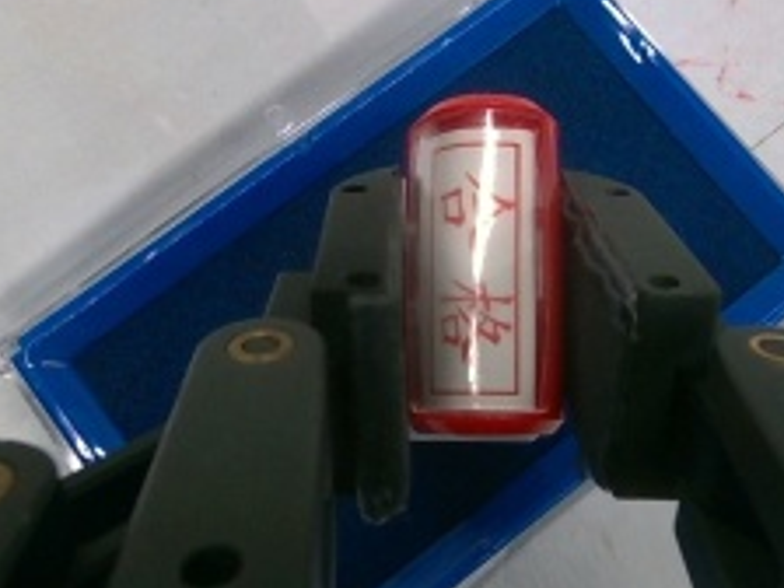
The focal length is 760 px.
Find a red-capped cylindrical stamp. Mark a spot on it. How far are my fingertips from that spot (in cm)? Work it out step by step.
Where the fingertips would meet: pixel (460, 275), depth ≈ 10.8 cm
Red-capped cylindrical stamp: pixel (481, 141), depth ≈ 10.5 cm
Ahead = object depth − fingertip depth = 10.5 − 10.8 = -0.3 cm
Right of the fingertips ≈ 0.3 cm
Down from the fingertips ≈ -1.8 cm
Straight-line distance = √(ahead² + right² + down²) = √((-0.3)² + 0.3² + (-1.8)²) = 1.8 cm
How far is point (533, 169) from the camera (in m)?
0.106
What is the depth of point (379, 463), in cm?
9.1
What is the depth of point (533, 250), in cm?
10.5
